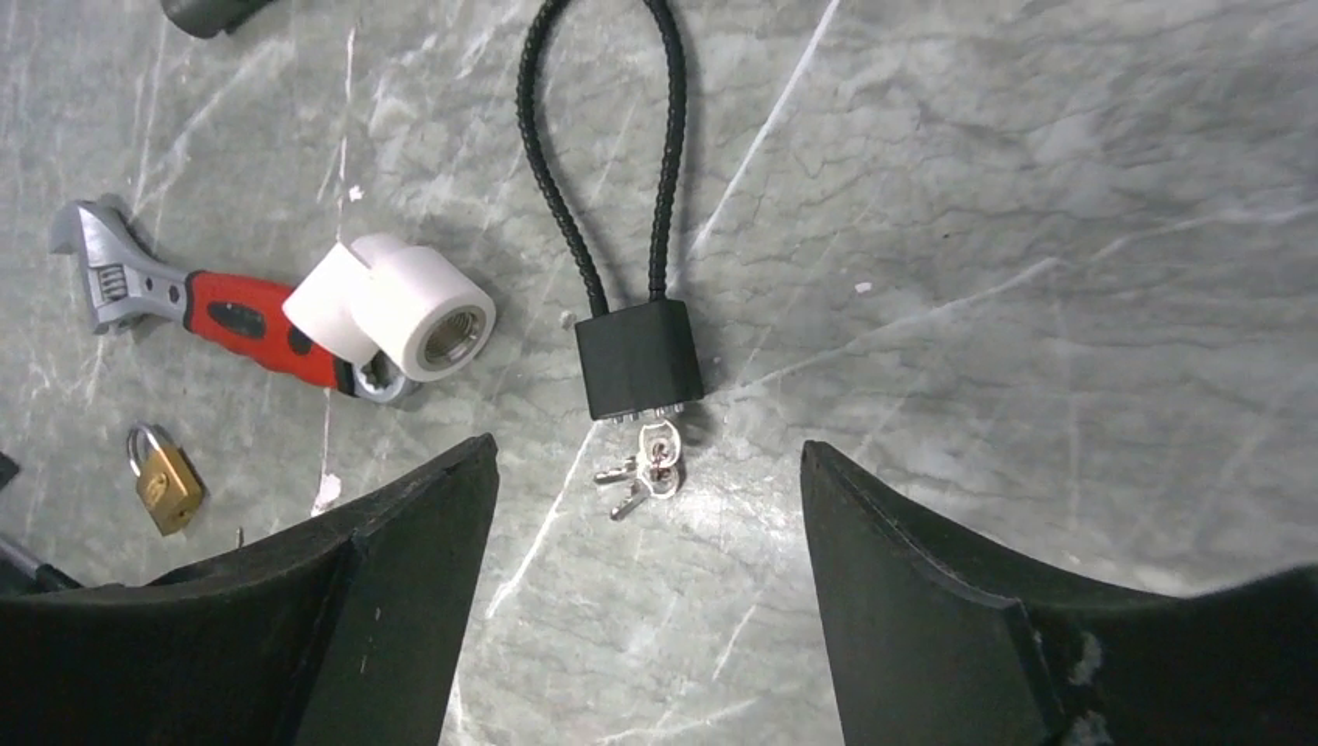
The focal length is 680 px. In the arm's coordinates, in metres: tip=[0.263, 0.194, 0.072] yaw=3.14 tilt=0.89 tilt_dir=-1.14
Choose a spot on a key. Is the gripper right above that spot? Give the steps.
Key: at (656, 454)
Going straight down, the gripper lands at: (748, 416)
Error right in the image ≈ -0.026 m
Error up in the image ≈ -0.012 m
Image right, in the arm's axes = (cos(yaw), sin(yaw)) = (cos(3.14), sin(3.14)) = (-1.000, 0.002)
Image up, in the arm's axes = (-sin(yaw), cos(yaw)) = (-0.002, -1.000)
Move = error right × image right + error up × image up = -0.026 × (-1.000, 0.002) + (-0.012) × (-0.002, -1.000) = (0.026, 0.012) m
Target = tip + move = (0.263, 0.194) + (0.026, 0.012) = (0.289, 0.206) m
Length of the move = √(0.026² + 0.012²) = 0.029 m
Lined up (within 0.02 m)? 0.029 ≥ 0.02, so no
